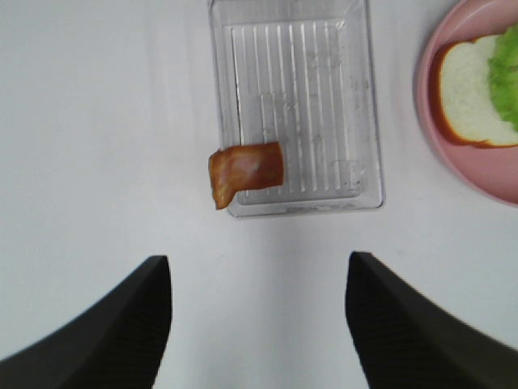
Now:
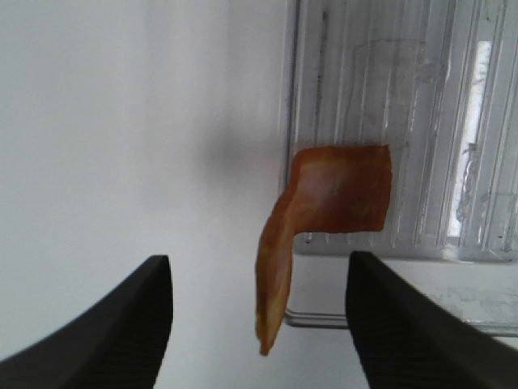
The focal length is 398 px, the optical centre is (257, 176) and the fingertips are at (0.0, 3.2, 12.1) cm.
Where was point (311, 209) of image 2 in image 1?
[245, 177]
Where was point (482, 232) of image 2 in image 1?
[335, 182]
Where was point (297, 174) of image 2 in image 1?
[230, 155]
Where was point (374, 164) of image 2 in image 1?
[272, 151]
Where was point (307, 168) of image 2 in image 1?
[238, 156]
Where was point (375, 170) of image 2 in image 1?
[274, 154]
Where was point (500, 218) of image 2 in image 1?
[343, 173]
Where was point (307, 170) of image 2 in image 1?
[238, 157]
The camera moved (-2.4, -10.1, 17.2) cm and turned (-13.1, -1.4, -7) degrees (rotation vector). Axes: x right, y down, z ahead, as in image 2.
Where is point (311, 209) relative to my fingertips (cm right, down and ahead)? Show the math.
Match in image 1: (245, 177)
Lens distortion: small
Without the rotation = (245, 177) rotated by (13.1, 1.4, 7) degrees = (260, 84)
Shift in y = 84 - 209 = -125 px
Pixels from centre = 84 - 176 = -92 px
Depth = (focal length * move down - pixels from centre * move ahead) / shift = (398 * (-10.1) - (-92) * 17.2) / (-125) = (-4019.8 - (-1582.4)) / (-125) = -2437.4 / (-125) = 19.5 cm
Right of the camera = (x - centre x) * depth / focal length = (311 - 257) * 19.5 / 398 = 2.6 cm
Down from the camera = (y - centre y) * depth / focal length = (209 - 176) * 19.5 / 398 = 1.6 cm
Offset = (right, down, depth) - fingertips = (2.6, 1.6, 19.5) - (0.0, 3.2, 12.1) = (2.6, -1.6, 7.4) cm
Would closing now pinch that exact spot? no
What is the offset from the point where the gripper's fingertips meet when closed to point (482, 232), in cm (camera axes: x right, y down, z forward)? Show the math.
Match in image 1: (335, 182)
Lens distortion: small
Without the rotation = (335, 182) rotated by (13.1, 1.4, 7) degrees = (351, 100)
Shift in y = 100 - 232 = -132 px
Pixels from centre = 100 - 176 = -76 px
Depth = (focal length * move down - pixels from centre * move ahead) / shift = (398 * (-10.1) - (-76) * 17.2) / (-132) = (-4019.8 - (-1307.2)) / (-132) = -2712.6 / (-132) = 20.6 cm
Right of the camera ~ 11.5 cm
Down from the camera ~ 2.8 cm
Offset = (right, down, depth) - fingertips = (11.5, 2.8, 20.6) - (0.0, 3.2, 12.1) = (11.5, -0.4, 8.5) cm
Would closing now pinch that exact spot? no
